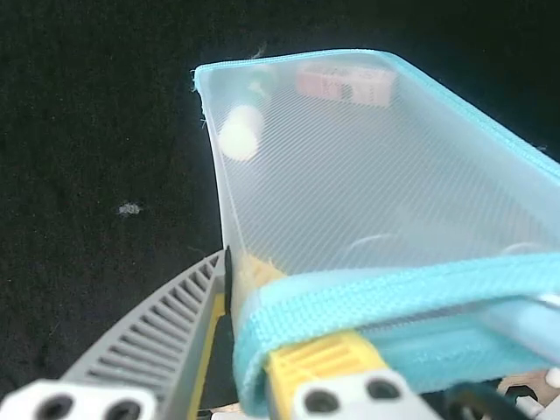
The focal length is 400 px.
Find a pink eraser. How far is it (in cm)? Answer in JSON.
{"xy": [343, 83], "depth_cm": 25.9}
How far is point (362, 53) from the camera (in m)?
0.266
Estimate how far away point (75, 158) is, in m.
0.271
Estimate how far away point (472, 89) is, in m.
0.279
